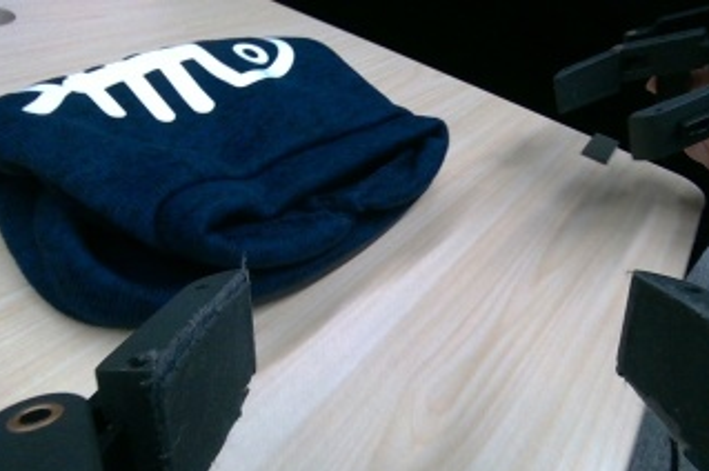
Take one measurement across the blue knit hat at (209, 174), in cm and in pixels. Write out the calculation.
True span: about 19.8 cm
Endpoints: (4, 234), (413, 115)
Span in the image = sqrt((413 - 4)^2 + (234 - 115)^2) = 426 px
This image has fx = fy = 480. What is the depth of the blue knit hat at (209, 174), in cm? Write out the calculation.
Depth = focal length * true span / span in the image = 480 * 19.8 / 426 = 22.3 cm
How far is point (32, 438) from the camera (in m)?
0.055
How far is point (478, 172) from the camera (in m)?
0.321
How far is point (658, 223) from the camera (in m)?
0.315
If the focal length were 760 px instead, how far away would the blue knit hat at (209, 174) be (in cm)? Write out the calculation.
Depth = focal length * true span / span in the image = 760 * 19.8 / 426 = 35.3 cm
